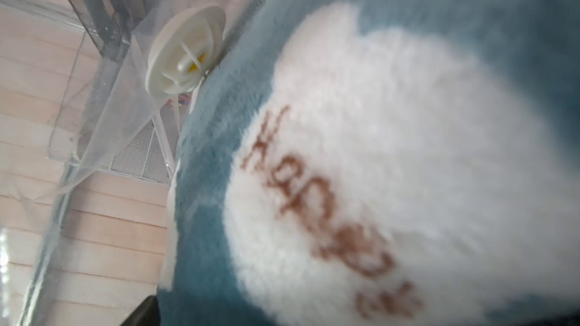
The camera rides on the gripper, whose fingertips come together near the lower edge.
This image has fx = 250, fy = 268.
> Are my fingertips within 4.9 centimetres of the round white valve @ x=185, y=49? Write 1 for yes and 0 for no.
0
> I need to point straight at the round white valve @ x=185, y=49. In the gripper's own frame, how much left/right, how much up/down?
3.9 centimetres left and 8.1 centimetres up
